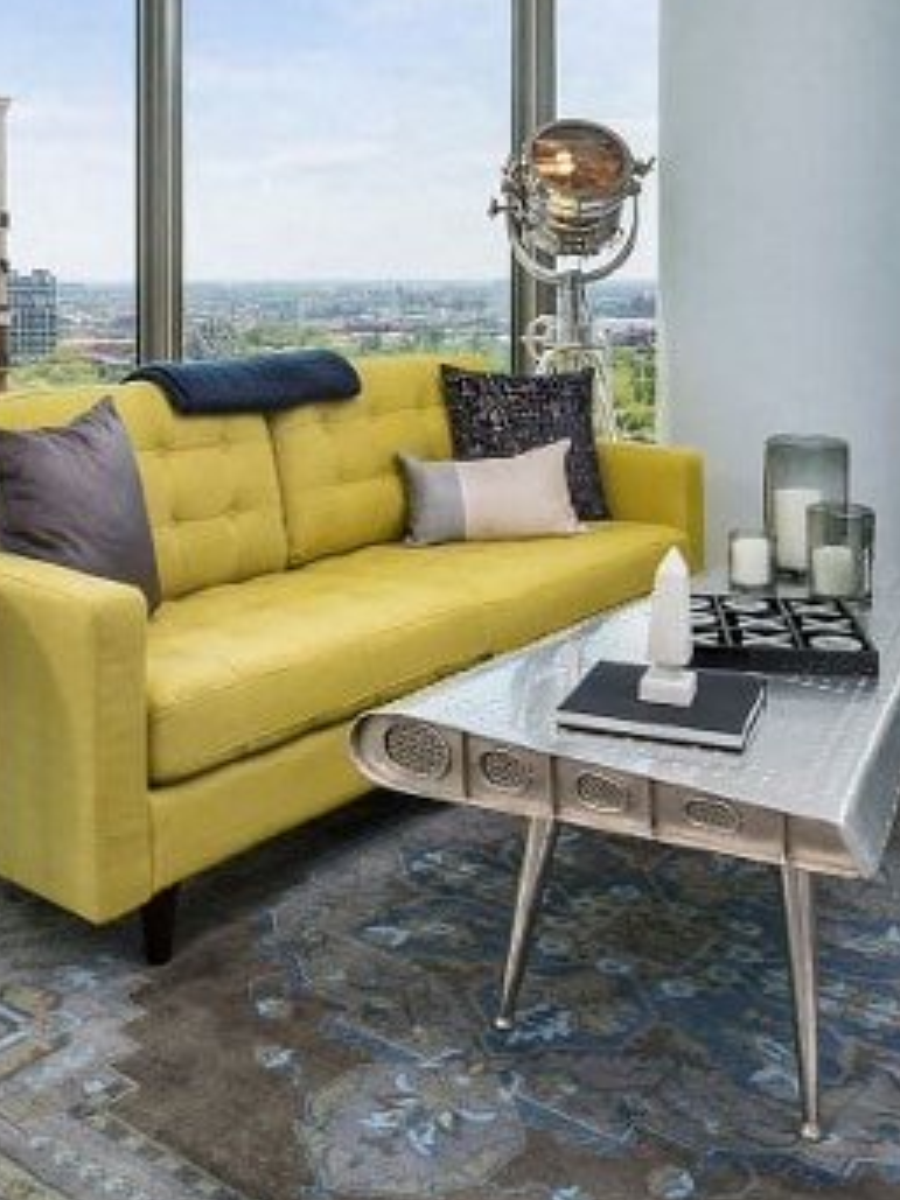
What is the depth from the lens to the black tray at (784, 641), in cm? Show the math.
Edge pixels: (691, 636), (875, 644)
Real span across the line of sight: about 33.0 cm
Span in the image = sqrt((875 - 691)^2 + (644 - 636)^2) = 184 px
Focal length: about 1420 px
Distance = focal length * real span / span in the image = 1420 * 33.0 / 184 = 254.7 cm
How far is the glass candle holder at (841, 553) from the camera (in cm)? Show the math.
Edge pixels: (841, 501), (841, 600)
Real span across the line of sight: about 21.3 cm
Span in the image = 600 - 501 = 99 px
Distance = focal length * real span / span in the image = 1420 * 21.3 / 99 = 305.5 cm
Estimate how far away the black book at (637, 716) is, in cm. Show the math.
Edge pixels: (571, 690), (759, 715)
Real span across the line of sight: about 28.9 cm
Span in the image = sqrt((759 - 571)^2 + (715 - 690)^2) = 190 px
Distance = focal length * real span / span in the image = 1420 * 28.9 / 190 = 216.0 cm
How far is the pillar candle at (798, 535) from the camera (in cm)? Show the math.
Edge pixels: (800, 486), (796, 573)
Real span across the line of sight: about 20.6 cm
Span in the image = sqrt((800 - 796)^2 + (573 - 486)^2) = 87 px
Distance = focal length * real span / span in the image = 1420 * 20.6 / 87 = 336.2 cm
